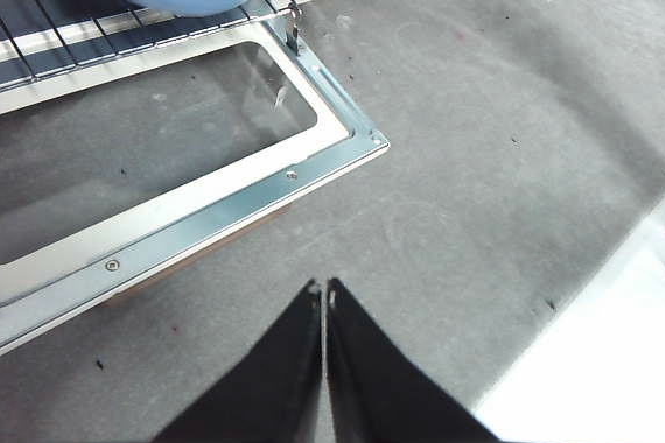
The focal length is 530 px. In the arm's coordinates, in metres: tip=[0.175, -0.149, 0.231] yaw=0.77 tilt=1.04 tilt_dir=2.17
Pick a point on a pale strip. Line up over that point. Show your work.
Pale strip: pixel (607, 365)
Going straight down, the gripper lands: below the picture
Error right in the picture: about 0.284 m
Error up in the picture: about 0.077 m
Picture right, in the arm's axes = (cos(yaw), sin(yaw)) = (cos(0.77), sin(0.77)) = (0.718, 0.696)
Picture up, in the arm's axes = (-sin(yaw), cos(yaw)) = (-0.696, 0.718)
Move = error right * picture right + error up * picture up = 0.284 * (0.718, 0.696) + 0.077 * (-0.696, 0.718) = (0.150, 0.253) m
Goal = tip + move = (0.175, -0.149) + (0.150, 0.253) = (0.325, 0.104) m
Length of the move = sqrt(0.150^2 + 0.253^2) = 0.294 m
Lined up before moving (within 0.02 m)? 0.294 >= 0.02, so no
